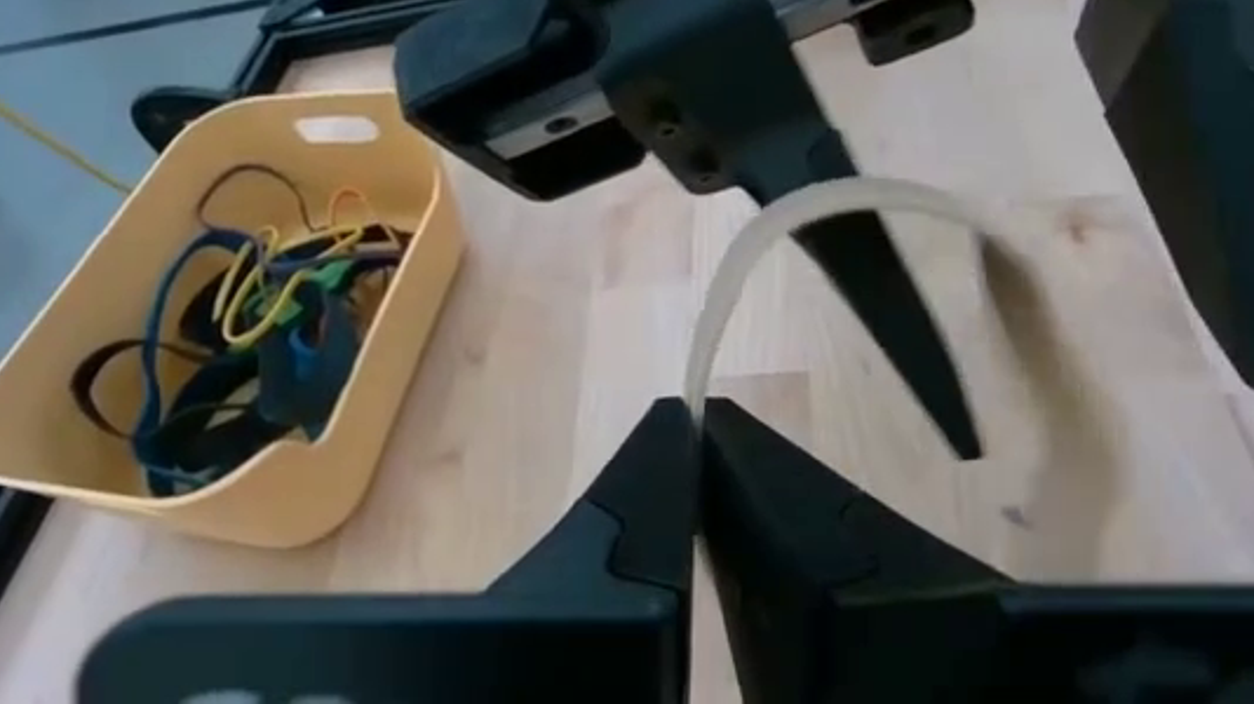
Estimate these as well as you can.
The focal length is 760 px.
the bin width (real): 15cm
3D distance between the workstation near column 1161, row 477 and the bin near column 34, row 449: 40cm
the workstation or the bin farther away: the bin
